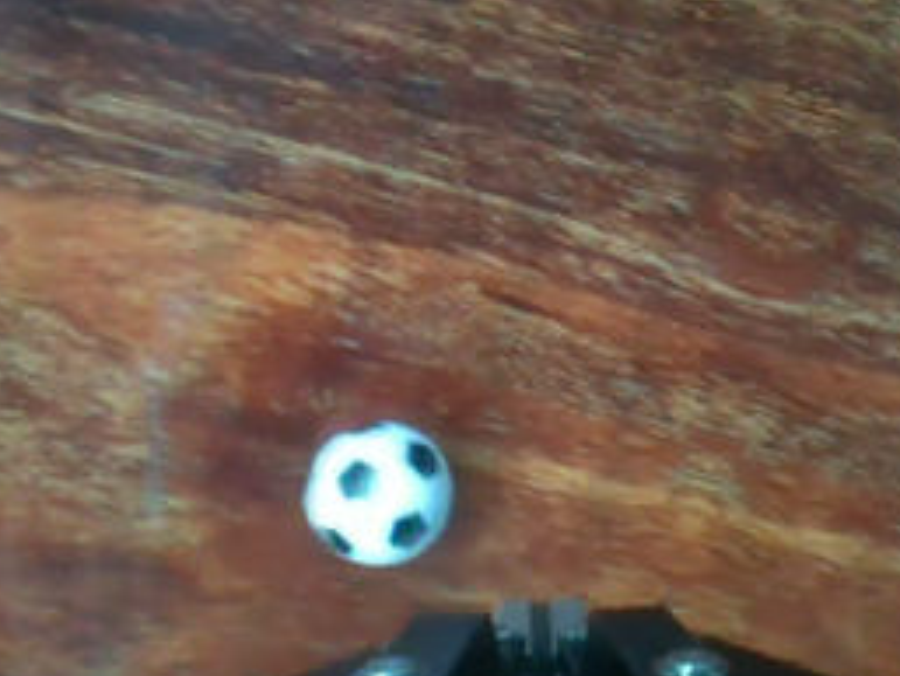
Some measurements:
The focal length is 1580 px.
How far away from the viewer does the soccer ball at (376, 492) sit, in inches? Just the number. 14.5
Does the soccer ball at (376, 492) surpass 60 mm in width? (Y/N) N
